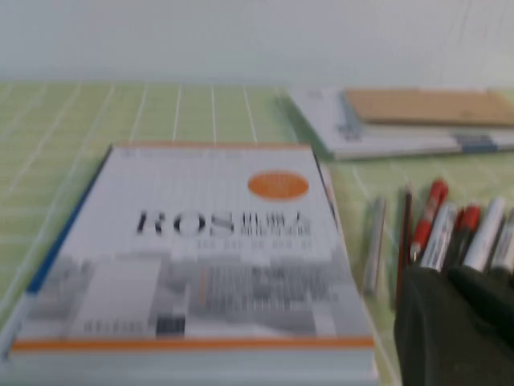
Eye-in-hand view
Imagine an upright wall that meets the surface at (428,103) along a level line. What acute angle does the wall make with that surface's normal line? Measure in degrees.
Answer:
2
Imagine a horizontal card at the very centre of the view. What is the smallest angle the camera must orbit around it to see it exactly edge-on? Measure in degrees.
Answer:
30
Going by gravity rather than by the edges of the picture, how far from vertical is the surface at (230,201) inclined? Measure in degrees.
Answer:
89
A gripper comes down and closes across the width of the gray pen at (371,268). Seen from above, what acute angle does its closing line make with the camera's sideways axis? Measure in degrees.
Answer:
15
